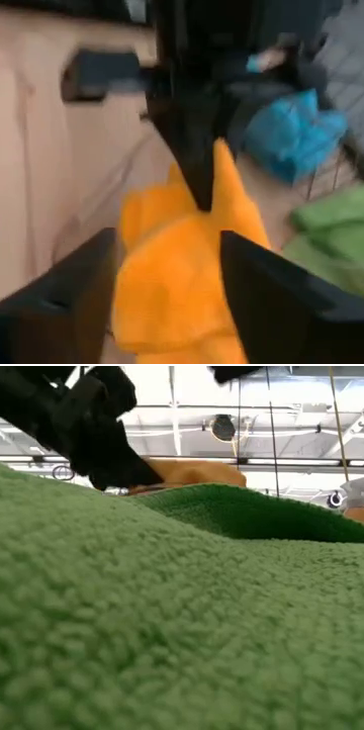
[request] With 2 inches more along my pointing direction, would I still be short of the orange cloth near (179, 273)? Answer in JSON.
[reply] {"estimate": true}
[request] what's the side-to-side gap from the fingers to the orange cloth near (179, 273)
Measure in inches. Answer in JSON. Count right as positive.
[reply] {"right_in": 0.7}
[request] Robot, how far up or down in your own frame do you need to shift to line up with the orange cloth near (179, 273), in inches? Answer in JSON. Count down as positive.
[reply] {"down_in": 3.4}
